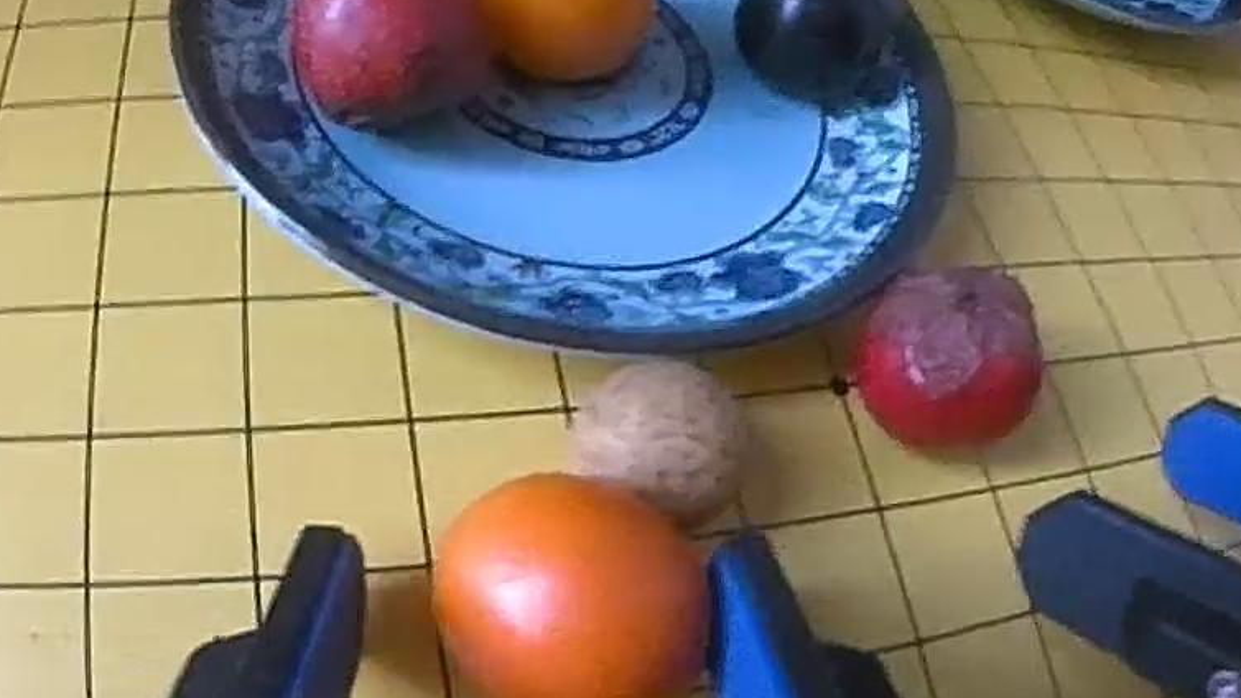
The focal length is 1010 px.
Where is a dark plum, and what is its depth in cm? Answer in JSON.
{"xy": [808, 22], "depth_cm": 17.6}
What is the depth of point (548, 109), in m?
0.179
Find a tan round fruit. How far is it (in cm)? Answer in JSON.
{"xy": [660, 437], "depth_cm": 12.6}
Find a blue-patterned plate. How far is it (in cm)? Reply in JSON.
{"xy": [830, 259], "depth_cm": 16.4}
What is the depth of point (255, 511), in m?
0.134
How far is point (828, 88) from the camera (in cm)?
18.5
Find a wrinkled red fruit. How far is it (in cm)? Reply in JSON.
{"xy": [947, 358], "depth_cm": 13.8}
